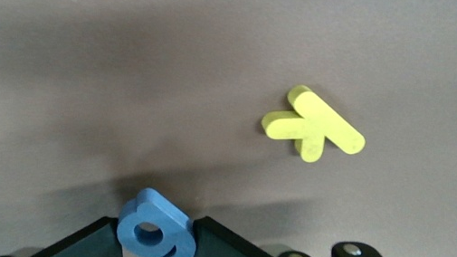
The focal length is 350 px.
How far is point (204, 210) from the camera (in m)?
0.143
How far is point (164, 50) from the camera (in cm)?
12.0
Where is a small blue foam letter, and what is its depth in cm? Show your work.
Pixel: (168, 244)
Edges: (139, 255), (177, 208)
Size in pixels = sqrt((177 - 139)^2 + (255 - 208)^2) = 60 px
Physical size: about 2.3 cm
Distance from the camera = focal length * physical size / size in pixels = 350 * 2.3 / 60 = 13.4 cm
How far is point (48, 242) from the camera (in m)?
0.147
